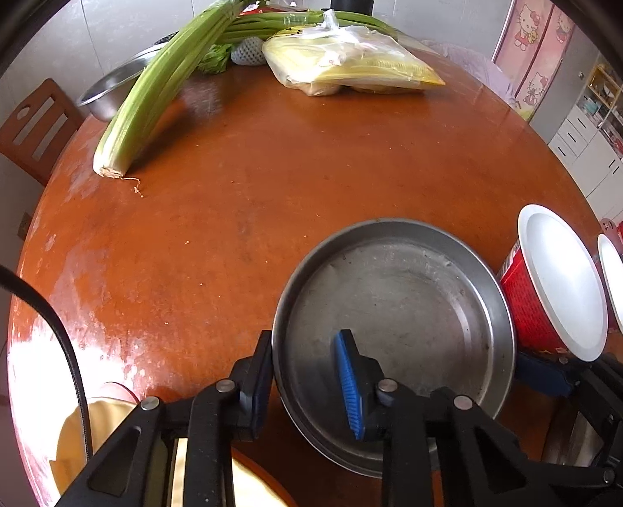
Point (x=343, y=340) has a depth from the camera of 107 mm.
Comparing how far point (x=237, y=156) and point (x=469, y=277) are from the camera, the nearer is point (x=469, y=277).
The z-distance from the camera to point (x=139, y=194) is 176 mm.
The real-world distance between point (x=477, y=258) and point (x=237, y=156) is approximately 193 mm.
Of the two, point (x=359, y=158) and point (x=210, y=307), the farther is point (x=359, y=158).
In this image, the depth of point (x=477, y=258) is roughly 130 mm.
The straight-line distance between point (x=343, y=340) and point (x=359, y=158) is 150 mm.
